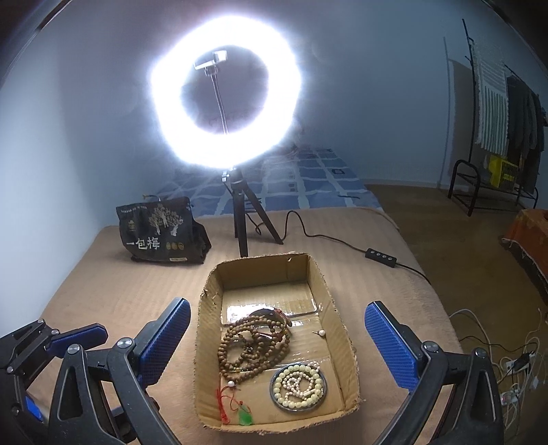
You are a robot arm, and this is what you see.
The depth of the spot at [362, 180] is 1642 mm.
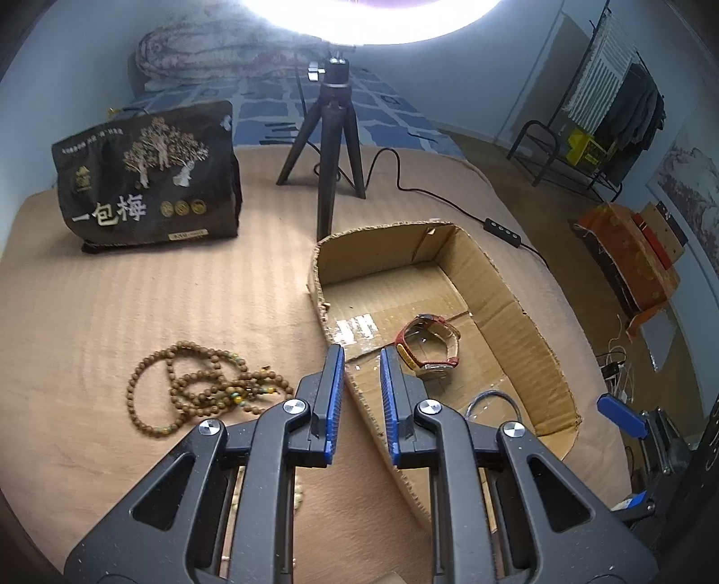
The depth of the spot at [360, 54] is 1094 mm.
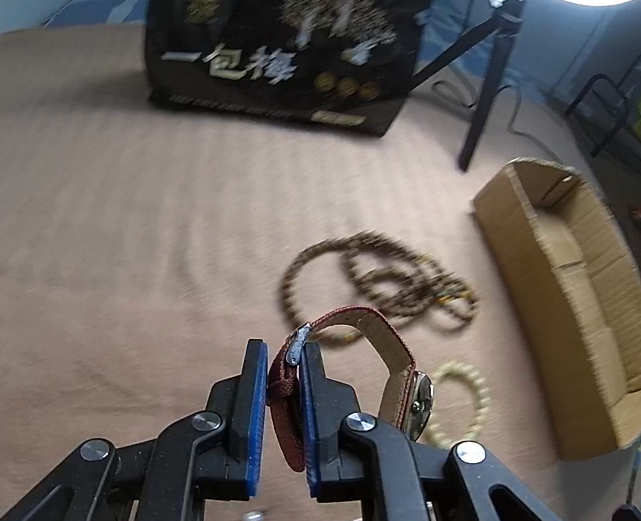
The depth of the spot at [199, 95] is 278 mm.
